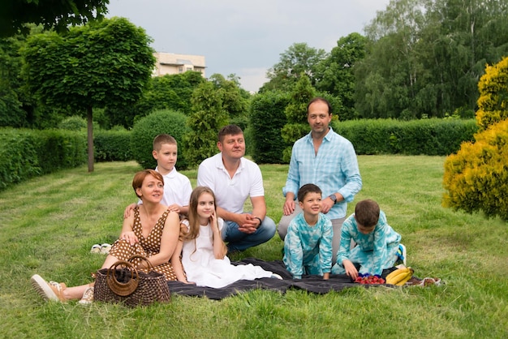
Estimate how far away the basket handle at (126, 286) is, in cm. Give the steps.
Opposite edges: (122, 260), (122, 297)
Physical size ≈ 27.6 cm
Apparent size = 297 - 260 = 37 px
Focal length ≈ 510 px
Depth = focal length × physical size / apparent size = 510 × 27.6 / 37 = 380.4 cm
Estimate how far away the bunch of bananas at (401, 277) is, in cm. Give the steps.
Opposite edges: (386, 284), (411, 268)
Physical size ≈ 26.2 cm
Apparent size = √((411 - 386)² + (284 - 268)²) = 30 px
Depth = focal length × physical size / apparent size = 510 × 26.2 / 30 = 445.4 cm
